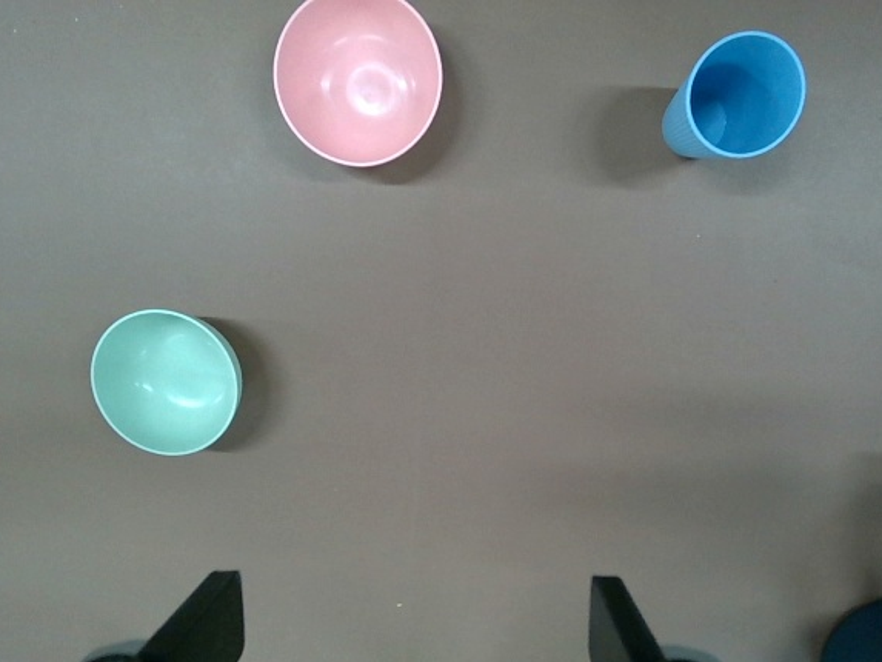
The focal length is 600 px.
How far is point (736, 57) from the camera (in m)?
0.438
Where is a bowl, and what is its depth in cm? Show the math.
Position in the image: (356, 65)
Edge pixels: (274, 83), (441, 83)
Apparent span = 441 - 274 = 167 px
Real span ≈ 13.4 cm
Depth = focal length · real span / apparent span = 600 · 13.4 / 167 = 48.1 cm
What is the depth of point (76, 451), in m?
0.610
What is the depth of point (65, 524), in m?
0.628
